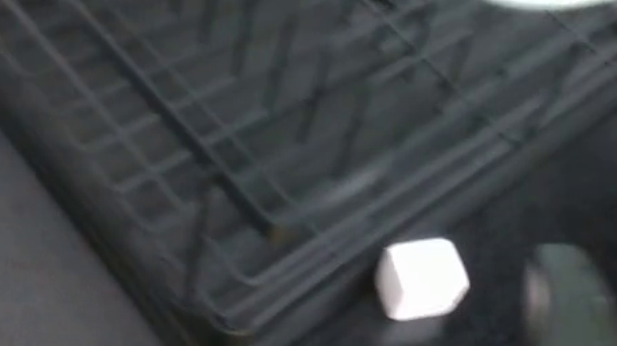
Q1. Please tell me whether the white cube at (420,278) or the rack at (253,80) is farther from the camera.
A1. The rack

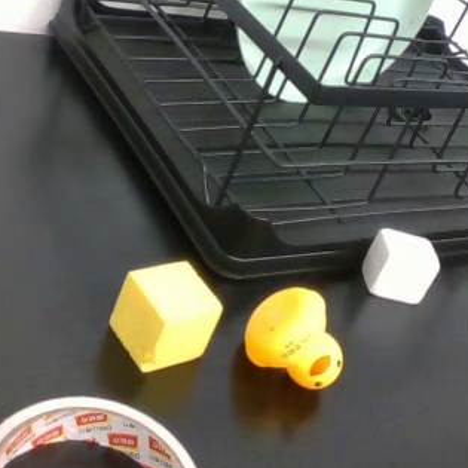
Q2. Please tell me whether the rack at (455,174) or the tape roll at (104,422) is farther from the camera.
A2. The rack

